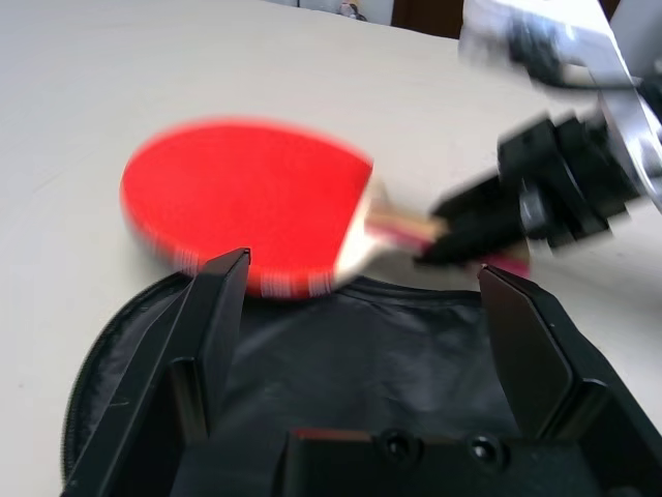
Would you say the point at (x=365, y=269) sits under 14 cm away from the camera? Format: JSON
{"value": false}
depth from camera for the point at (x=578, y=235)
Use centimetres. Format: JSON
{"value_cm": 20.7}
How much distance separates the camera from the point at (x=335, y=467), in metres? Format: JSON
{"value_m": 0.056}
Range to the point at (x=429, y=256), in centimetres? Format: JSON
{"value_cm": 26.4}
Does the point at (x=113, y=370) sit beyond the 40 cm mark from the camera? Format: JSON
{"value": false}
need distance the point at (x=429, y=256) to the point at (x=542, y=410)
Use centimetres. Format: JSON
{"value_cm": 17.9}
